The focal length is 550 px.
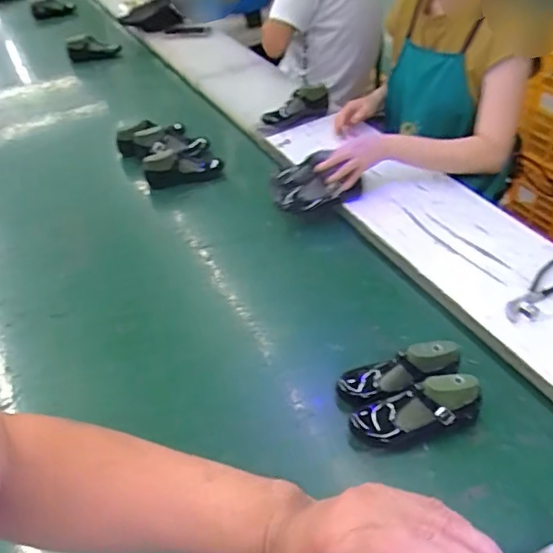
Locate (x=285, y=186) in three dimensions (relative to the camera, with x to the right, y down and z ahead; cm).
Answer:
(2.0, -19.7, 122.0)

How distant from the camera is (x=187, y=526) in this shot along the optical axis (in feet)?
1.226

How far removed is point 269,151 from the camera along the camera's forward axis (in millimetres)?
1580

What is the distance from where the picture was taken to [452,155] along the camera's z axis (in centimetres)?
120.2

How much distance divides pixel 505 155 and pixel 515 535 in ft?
2.699

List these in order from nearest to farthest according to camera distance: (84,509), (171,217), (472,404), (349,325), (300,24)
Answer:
(84,509) < (472,404) < (349,325) < (171,217) < (300,24)

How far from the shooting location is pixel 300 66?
1939 mm

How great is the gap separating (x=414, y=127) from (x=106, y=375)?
35.18 inches

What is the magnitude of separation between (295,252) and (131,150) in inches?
26.01

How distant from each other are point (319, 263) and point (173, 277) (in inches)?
12.11

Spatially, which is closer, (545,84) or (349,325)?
(349,325)

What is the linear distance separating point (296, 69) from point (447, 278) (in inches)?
47.73

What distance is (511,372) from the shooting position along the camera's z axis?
0.871 meters

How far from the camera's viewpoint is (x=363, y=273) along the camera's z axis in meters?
1.104

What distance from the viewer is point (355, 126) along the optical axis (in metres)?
1.438

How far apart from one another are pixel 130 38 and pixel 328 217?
76.51 inches

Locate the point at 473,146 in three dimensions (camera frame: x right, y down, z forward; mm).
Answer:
(432, -285, 1212)

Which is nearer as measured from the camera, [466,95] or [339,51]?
[466,95]

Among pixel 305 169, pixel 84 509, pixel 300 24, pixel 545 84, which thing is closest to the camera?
pixel 84 509

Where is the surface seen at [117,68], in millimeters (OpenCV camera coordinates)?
(-707, -924, 2513)

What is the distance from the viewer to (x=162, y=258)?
1.248m

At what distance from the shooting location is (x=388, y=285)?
106.9 cm
